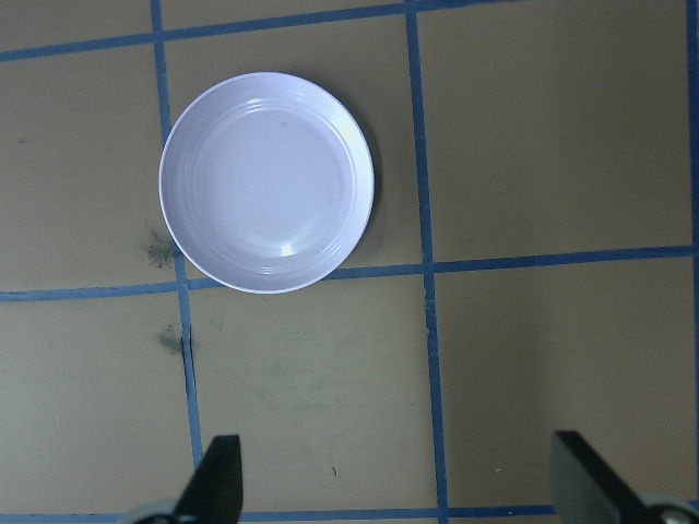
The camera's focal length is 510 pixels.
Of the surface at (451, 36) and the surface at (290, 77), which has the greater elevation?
The surface at (290, 77).
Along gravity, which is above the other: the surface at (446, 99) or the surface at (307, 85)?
The surface at (307, 85).
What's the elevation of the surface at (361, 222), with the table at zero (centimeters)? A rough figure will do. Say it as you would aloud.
Two centimetres.
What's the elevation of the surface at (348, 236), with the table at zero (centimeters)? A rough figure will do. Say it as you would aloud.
Two centimetres.
